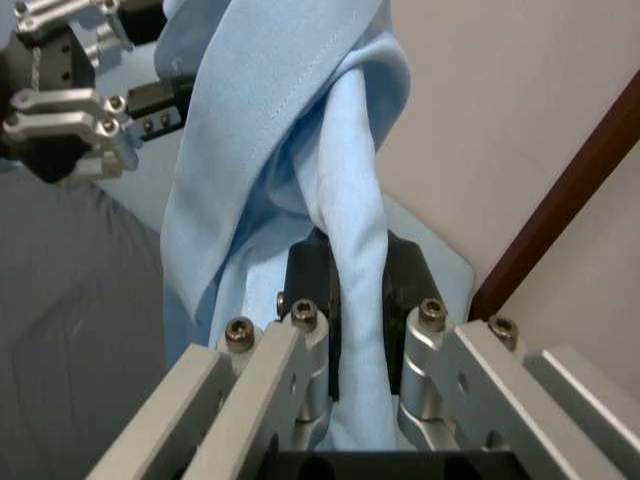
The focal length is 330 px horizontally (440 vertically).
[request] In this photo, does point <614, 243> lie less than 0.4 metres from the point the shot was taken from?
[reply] No
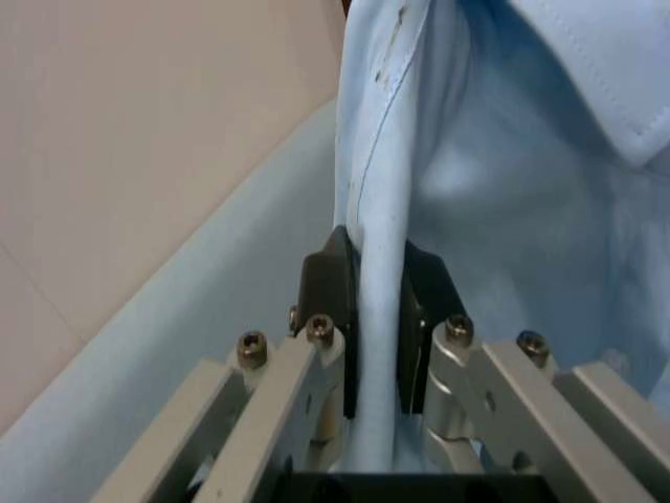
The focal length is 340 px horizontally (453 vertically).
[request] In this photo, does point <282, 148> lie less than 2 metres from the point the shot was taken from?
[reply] Yes
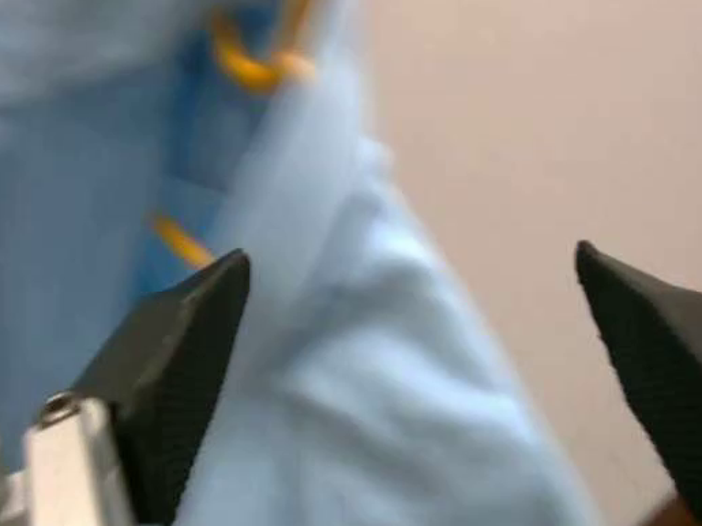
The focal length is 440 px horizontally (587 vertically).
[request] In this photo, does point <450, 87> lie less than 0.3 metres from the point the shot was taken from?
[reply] No
